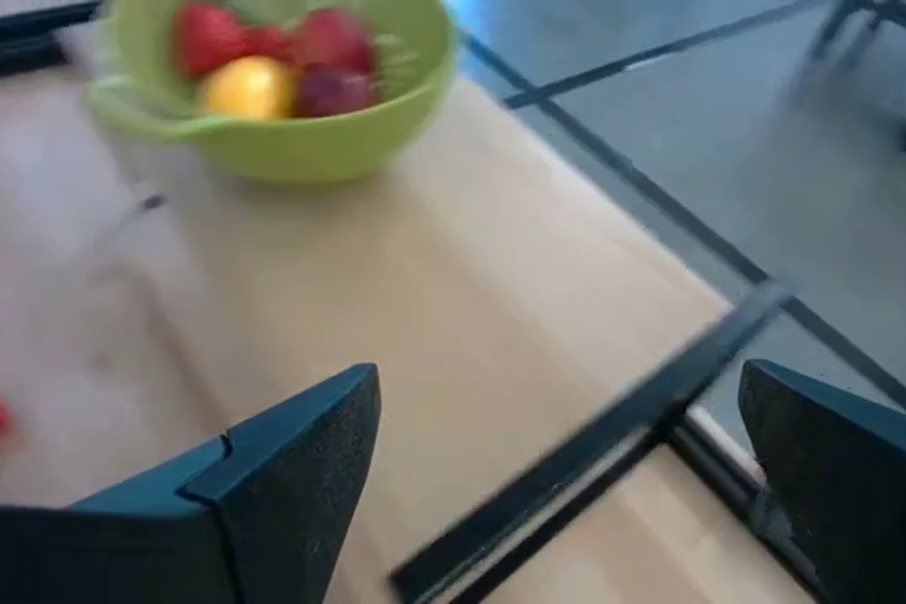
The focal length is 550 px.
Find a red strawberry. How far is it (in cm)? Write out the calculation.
Position in the image: (210, 32)
Endpoints: (175, 43), (246, 32)
Size in pixels = √((246 - 175)² + (43 - 32)²) = 72 px
Real size ≈ 3.3 cm
Depth = focal length × real size / size in pixels = 550 × 3.3 / 72 = 25.2 cm
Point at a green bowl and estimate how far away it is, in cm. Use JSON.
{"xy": [326, 150], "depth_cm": 22.2}
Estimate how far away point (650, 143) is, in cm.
204.1
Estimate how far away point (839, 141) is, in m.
2.200
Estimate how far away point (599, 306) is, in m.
0.259
